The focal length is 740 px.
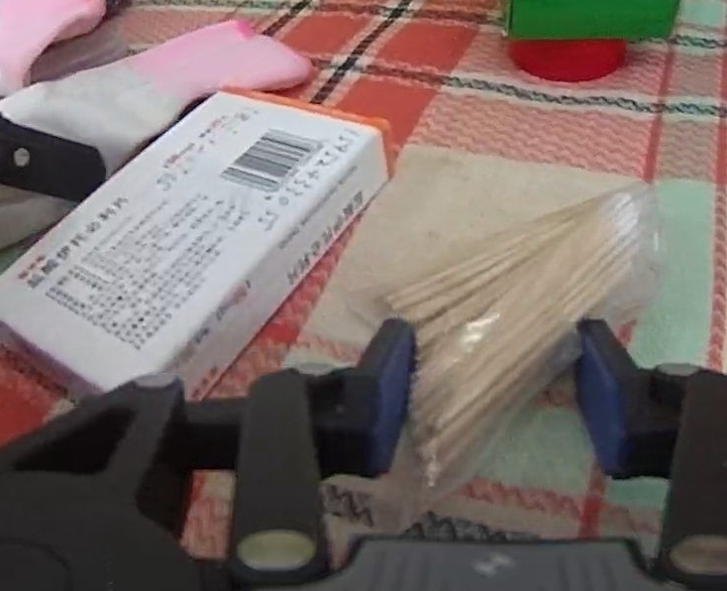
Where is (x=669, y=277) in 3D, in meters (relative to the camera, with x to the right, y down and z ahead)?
(0.079, -0.003, 0.180)

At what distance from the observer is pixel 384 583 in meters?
0.059

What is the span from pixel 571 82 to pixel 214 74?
132 millimetres

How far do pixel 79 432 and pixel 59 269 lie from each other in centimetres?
10.8

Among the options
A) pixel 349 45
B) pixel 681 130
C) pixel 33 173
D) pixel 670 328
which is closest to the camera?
pixel 670 328

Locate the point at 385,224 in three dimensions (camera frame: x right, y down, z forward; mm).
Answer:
(6, -21, 213)

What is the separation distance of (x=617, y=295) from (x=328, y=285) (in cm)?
8.4

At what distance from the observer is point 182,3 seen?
14.12 inches

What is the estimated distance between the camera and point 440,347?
13.5 centimetres

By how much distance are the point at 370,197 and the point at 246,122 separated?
1.81 inches

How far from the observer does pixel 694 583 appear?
0.184 ft

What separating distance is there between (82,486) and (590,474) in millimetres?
105

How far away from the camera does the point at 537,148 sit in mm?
228

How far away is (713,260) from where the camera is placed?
0.590ft

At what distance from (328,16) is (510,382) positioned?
0.783 feet

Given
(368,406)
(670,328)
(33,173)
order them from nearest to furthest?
(368,406) < (670,328) < (33,173)

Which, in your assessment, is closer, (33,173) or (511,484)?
(511,484)

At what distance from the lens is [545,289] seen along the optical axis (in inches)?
5.48

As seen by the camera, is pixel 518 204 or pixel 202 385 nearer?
pixel 202 385

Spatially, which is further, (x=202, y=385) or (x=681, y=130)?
(x=681, y=130)

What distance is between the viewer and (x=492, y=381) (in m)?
0.129

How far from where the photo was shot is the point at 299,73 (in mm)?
267

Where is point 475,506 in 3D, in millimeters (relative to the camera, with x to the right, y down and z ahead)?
(20, 41, 137)
